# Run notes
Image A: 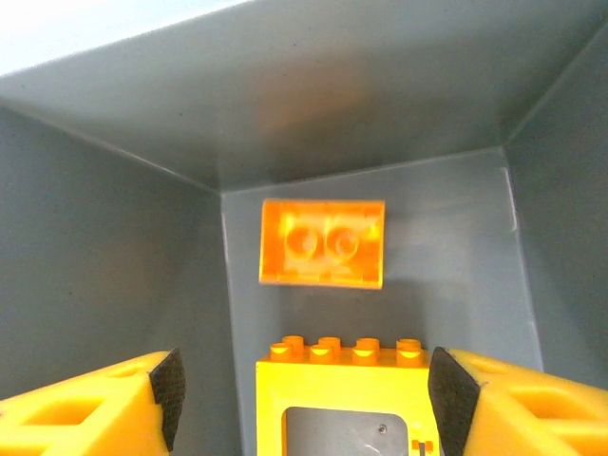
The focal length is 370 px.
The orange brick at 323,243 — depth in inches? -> 5.8in.
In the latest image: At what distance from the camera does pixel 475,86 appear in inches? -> 3.9in.
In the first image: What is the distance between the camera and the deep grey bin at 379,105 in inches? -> 4.1in.
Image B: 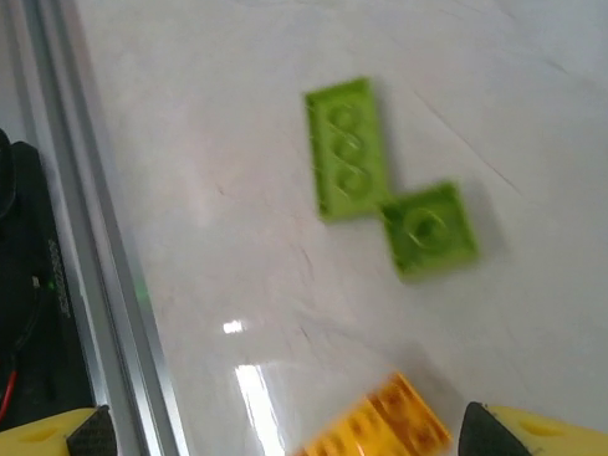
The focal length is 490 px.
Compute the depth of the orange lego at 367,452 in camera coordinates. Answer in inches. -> 6.9in.
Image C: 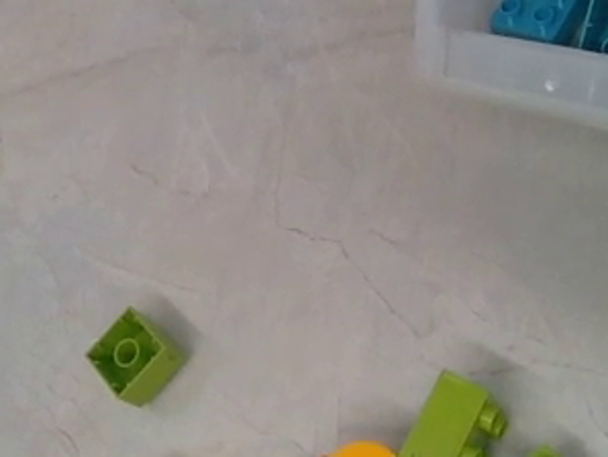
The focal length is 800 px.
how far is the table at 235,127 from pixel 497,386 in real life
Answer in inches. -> 7.6in.
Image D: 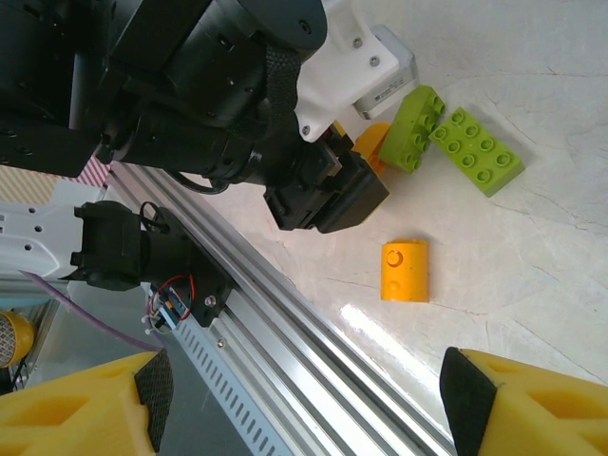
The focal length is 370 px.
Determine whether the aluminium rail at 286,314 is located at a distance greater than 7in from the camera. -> Yes.
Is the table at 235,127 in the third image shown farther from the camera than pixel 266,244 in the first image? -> Yes.
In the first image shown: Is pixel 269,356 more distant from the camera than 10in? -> No.
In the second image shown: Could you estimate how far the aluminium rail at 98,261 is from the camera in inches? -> 10.5in.
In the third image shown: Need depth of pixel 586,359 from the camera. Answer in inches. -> 12.3in.
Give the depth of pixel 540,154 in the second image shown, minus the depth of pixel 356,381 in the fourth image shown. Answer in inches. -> -4.3in.
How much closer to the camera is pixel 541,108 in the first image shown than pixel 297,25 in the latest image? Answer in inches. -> 1.2in.
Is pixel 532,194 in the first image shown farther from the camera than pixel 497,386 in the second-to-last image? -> No.
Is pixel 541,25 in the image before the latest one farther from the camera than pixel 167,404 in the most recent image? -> Yes.
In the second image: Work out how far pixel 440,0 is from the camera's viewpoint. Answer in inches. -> 9.4in.
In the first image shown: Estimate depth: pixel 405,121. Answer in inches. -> 4.6in.
